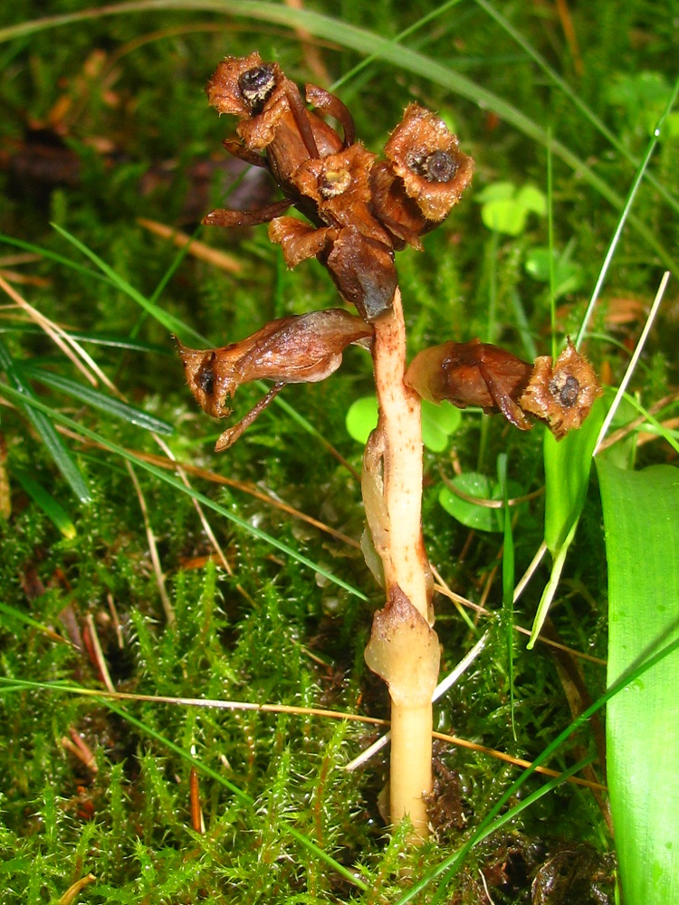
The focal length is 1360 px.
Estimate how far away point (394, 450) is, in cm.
14.9
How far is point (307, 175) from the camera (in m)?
0.134
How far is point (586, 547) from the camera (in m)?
0.190
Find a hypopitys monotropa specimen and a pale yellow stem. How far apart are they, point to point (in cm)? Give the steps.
Hypopitys monotropa specimen: at (316, 341), depth ~ 14.3 cm
Pale yellow stem: at (404, 574), depth ~ 15.2 cm
Offset in the image plane ~ 2.7 cm
Depth offset = 15.2 - 14.3 = 0.9 cm
Total distance = sqrt(offset in the image plane**2 + depth offset**2) = sqrt(2.7**2 + 0.9**2) = 2.8 cm
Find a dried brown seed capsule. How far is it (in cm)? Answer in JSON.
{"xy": [428, 162], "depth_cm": 13.3}
